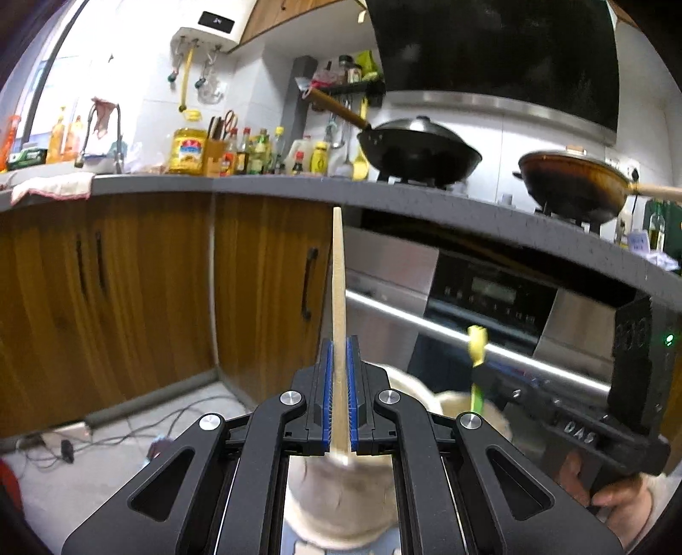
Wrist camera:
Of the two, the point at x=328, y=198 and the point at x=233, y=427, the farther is the point at x=328, y=198.
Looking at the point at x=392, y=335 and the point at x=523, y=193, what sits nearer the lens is the point at x=392, y=335.
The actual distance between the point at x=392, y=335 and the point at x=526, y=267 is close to 26.6 cm.
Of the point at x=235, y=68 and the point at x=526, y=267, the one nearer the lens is the point at x=526, y=267.
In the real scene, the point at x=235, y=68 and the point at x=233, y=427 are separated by 160.3 cm, point to point.
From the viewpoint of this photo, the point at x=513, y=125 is 65.2 cm away.
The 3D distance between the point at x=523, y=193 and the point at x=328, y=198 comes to 69.8 cm.
